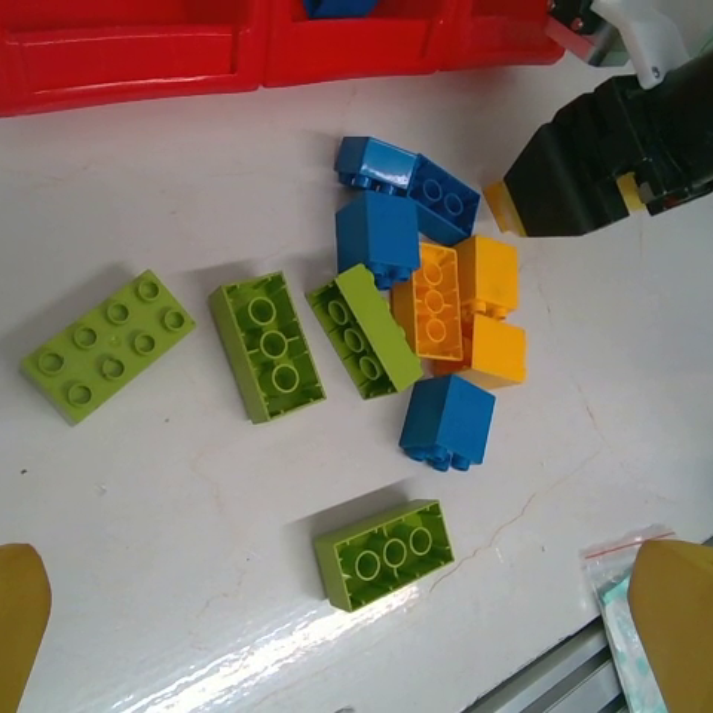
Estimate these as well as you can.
Q: How far is the lime bricks near (269, 346) displaced sideways from the gripper fingers?
[1] left 2.9cm
[2] right 2.9cm
A: 1
Q: Along the approach direction, how far must the gripper still advance to reach the lime bricks near (269, 346)?
[1] 8.5cm
[2] 17.4cm
A: 2
